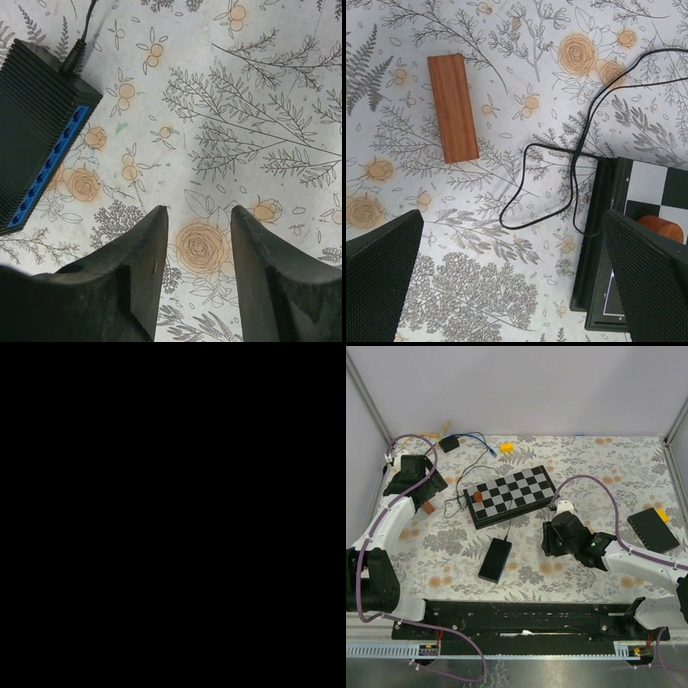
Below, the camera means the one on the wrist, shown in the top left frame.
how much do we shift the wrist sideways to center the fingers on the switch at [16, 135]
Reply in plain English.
13.5cm to the left or so.

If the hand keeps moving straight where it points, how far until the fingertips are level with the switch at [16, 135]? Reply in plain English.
8.5cm forward.

